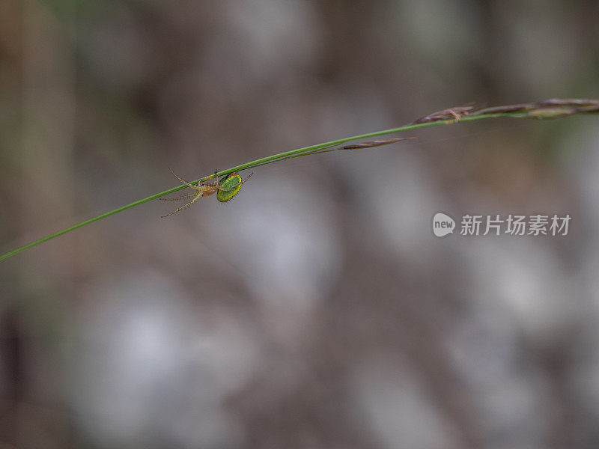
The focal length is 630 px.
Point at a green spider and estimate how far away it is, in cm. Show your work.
Position in the image: (210, 189)
Opposite edges: (161, 199), (253, 173)
Span in pixels = √((253 − 161)² + (199 − 173)²) = 96 px
Actual span ≈ 1.3 cm
Depth = focal length × actual span ÷ span in pixels = 630 × 1.3 ÷ 96 = 8.5 cm
